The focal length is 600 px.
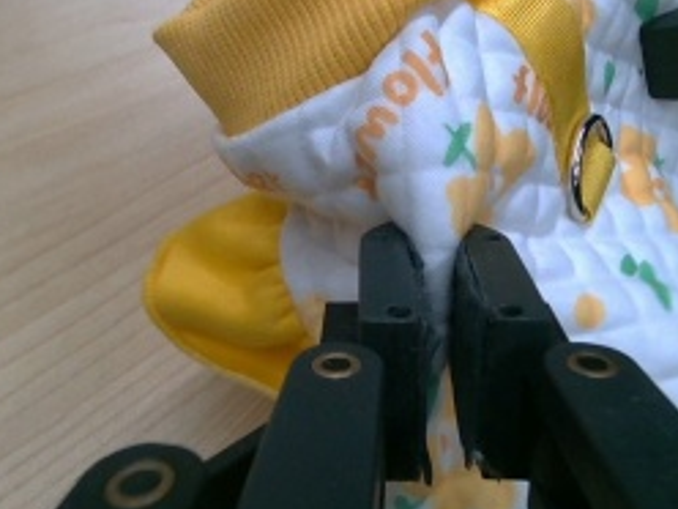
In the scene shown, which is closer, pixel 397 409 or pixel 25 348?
pixel 397 409

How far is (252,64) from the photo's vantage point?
0.335 feet

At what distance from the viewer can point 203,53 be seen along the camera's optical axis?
10.4 centimetres

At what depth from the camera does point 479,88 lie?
92 mm

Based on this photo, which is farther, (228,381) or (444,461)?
(228,381)

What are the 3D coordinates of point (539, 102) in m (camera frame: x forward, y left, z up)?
(0.099, -0.034, 0.026)

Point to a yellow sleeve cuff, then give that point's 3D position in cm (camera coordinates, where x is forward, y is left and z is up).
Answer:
[214,294], at (13.5, 2.8, -0.9)

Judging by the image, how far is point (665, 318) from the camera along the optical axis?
0.350 feet

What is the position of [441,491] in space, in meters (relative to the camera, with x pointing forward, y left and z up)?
(0.100, -0.017, -0.040)

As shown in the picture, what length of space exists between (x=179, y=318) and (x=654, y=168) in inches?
4.82

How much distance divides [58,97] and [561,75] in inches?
8.74

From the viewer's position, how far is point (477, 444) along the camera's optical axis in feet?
0.261

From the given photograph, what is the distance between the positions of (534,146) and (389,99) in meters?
0.028

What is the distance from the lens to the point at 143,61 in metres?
0.275

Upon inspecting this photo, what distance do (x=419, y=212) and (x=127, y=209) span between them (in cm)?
16.5

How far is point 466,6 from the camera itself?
0.097 meters

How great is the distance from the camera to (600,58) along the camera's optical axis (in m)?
0.128

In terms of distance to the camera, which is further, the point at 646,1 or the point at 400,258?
the point at 646,1
